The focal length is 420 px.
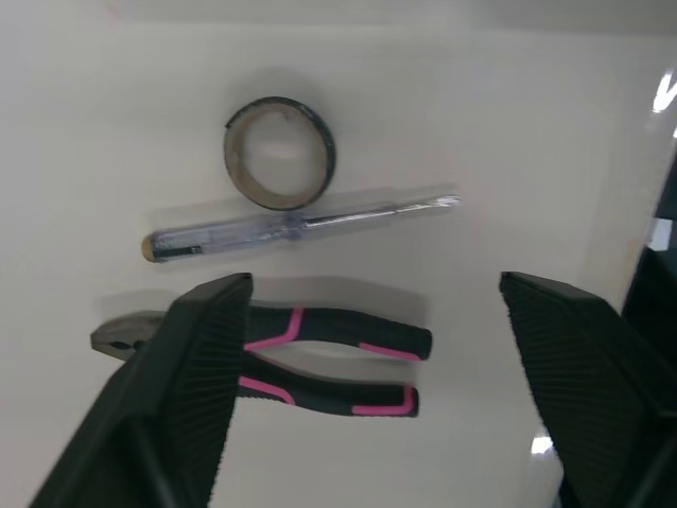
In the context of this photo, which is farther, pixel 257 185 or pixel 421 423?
pixel 421 423

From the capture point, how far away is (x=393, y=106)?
0.491ft

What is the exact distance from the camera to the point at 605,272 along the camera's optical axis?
166 mm

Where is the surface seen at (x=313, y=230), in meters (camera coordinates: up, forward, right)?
(0.009, 0.170, -0.010)

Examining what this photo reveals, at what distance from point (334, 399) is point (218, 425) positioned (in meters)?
0.11

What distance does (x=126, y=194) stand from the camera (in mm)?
172

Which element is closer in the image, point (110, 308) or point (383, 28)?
point (383, 28)

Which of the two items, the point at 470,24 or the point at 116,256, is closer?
the point at 470,24

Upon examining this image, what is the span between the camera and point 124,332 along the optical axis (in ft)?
0.59

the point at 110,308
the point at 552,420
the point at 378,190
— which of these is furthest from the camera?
the point at 110,308

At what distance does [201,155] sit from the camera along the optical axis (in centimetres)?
16.3

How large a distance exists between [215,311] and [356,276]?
0.10 meters

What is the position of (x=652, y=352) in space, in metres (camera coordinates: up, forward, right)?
(-0.015, 0.064, 0.049)

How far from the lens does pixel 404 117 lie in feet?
0.49

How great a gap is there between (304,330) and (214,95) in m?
0.10

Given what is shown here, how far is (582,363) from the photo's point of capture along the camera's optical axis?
0.07 meters

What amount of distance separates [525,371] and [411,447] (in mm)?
129

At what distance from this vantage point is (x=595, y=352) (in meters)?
0.07

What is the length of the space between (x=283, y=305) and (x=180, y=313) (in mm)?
109

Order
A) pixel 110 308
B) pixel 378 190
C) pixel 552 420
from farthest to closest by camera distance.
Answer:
pixel 110 308, pixel 378 190, pixel 552 420

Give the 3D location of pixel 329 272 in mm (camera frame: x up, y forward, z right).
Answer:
(-8, 176, -4)

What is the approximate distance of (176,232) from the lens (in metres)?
0.17
